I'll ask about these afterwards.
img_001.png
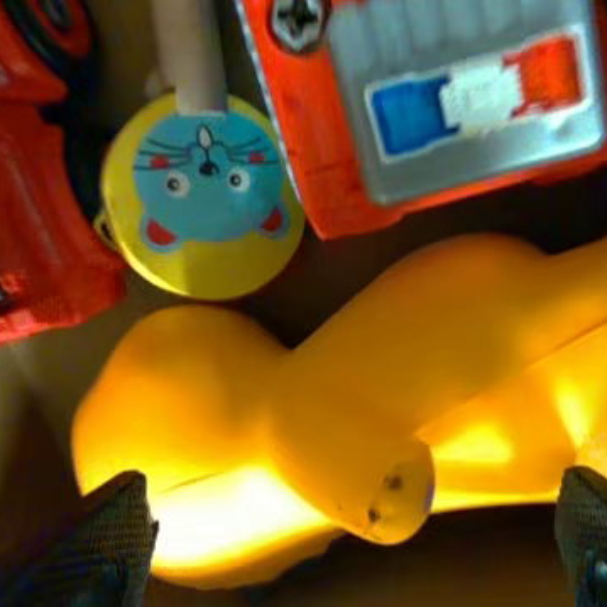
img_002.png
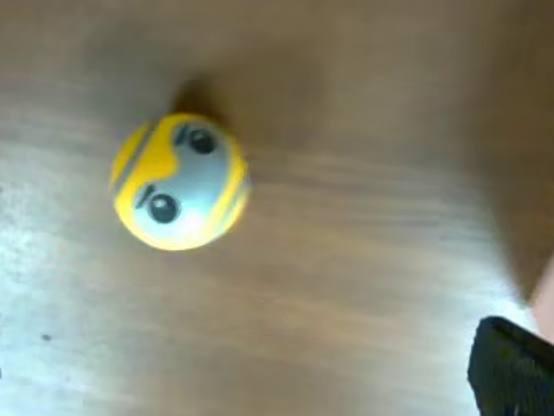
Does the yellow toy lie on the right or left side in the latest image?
Left
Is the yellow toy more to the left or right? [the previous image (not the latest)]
Right
